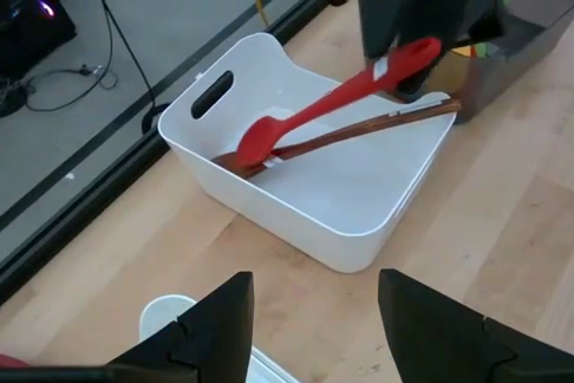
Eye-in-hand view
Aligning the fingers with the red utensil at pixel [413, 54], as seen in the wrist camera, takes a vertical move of 0.069 meters up.
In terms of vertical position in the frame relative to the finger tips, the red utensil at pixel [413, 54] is further up.
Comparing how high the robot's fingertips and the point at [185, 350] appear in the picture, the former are higher.
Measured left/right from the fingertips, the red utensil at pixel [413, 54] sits 0.070 meters to the right.
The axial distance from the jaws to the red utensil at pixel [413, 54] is 0.147 meters.
